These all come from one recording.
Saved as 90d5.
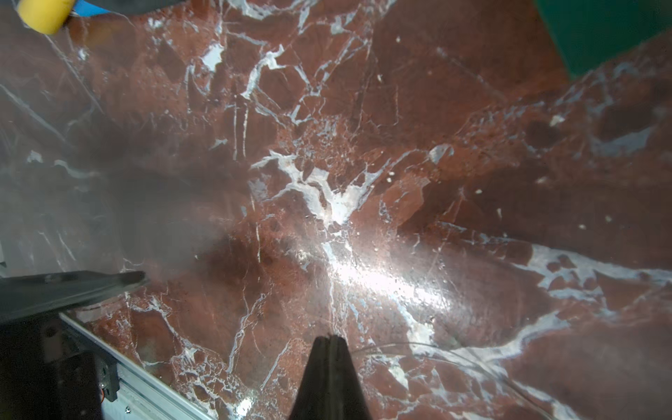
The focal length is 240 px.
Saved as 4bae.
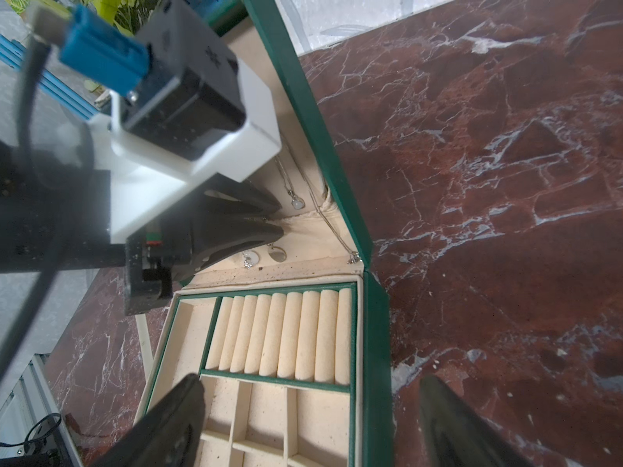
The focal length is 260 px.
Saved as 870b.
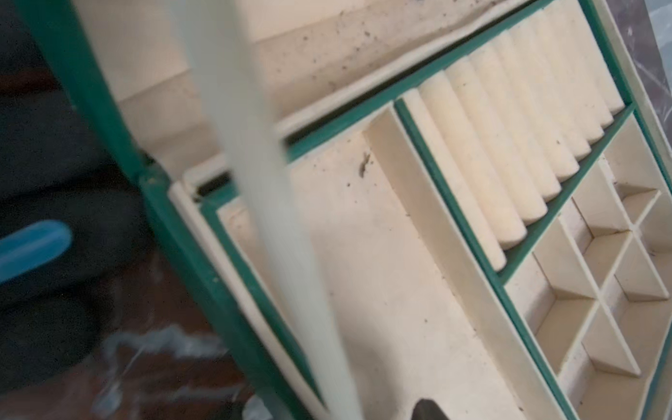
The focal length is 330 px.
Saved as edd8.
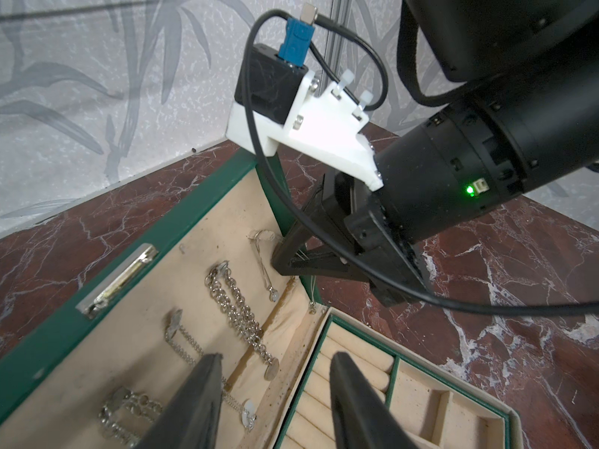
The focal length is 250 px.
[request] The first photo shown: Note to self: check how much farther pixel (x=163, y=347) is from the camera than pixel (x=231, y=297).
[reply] around 6.3 cm
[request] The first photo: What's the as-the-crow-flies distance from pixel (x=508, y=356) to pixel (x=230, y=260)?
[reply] around 20.4 cm
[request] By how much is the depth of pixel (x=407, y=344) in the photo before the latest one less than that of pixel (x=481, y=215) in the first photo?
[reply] 2.2 cm
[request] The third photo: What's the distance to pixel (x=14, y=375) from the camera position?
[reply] around 7.8 cm
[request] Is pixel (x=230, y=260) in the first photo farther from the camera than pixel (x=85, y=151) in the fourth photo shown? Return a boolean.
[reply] false
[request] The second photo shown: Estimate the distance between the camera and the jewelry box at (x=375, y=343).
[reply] around 19.1 cm
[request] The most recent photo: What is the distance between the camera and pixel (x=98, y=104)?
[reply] around 37.0 cm
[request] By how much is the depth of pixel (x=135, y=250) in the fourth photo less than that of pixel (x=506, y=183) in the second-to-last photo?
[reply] 2.5 cm
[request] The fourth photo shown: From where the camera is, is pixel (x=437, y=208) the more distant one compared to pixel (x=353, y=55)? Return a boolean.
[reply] false
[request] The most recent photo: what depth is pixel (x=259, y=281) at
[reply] around 19.8 cm
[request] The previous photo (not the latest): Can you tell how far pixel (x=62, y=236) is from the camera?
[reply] around 8.0 cm
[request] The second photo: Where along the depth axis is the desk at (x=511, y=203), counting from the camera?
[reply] around 22.1 cm
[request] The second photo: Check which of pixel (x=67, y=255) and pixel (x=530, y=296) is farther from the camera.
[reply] pixel (x=530, y=296)
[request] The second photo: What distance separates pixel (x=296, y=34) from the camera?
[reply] around 53.2 cm
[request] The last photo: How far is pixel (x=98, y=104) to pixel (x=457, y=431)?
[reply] around 58.5 cm
